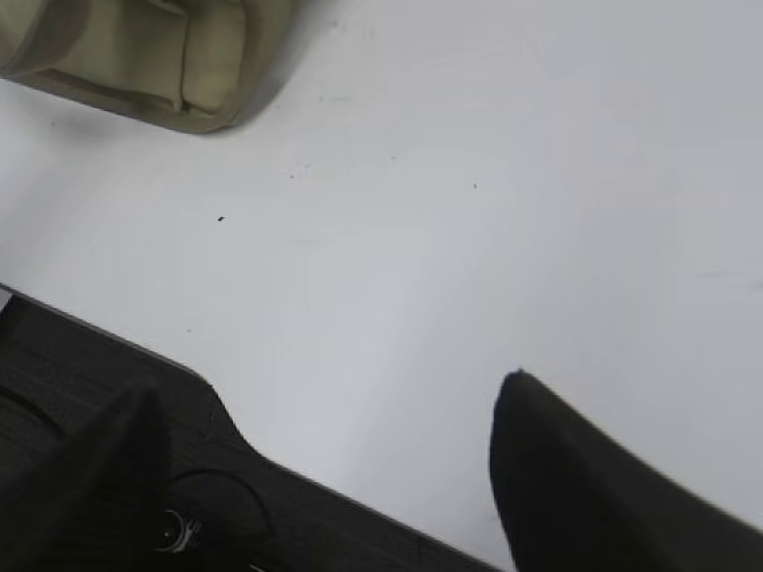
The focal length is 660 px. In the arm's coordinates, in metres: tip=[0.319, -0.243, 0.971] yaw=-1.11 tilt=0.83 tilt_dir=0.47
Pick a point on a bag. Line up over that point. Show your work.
Bag: pixel (109, 64)
Spot straight below the gripper: (325, 556)
Gap right in the image ≈ -0.117 m
Gap up in the image ≈ 0.234 m
Image right, in the arm's axes = (cos(yaw), sin(yaw)) = (cos(-1.11), sin(-1.11)) = (0.445, -0.896)
Image up, in the arm's axes = (-sin(yaw), cos(yaw)) = (0.896, 0.445)
Move = gap right * image right + gap up * image up = -0.117 * (0.445, -0.896) + 0.234 * (0.896, 0.445) = (0.158, 0.209) m
Target = tip + move = (0.319, -0.243) + (0.158, 0.209) = (0.477, -0.034) m
Length of the move = sqrt(0.158^2 + 0.209^2) = 0.262 m
Already lined up (within 0.02 m)? 0.262 >= 0.02, so no
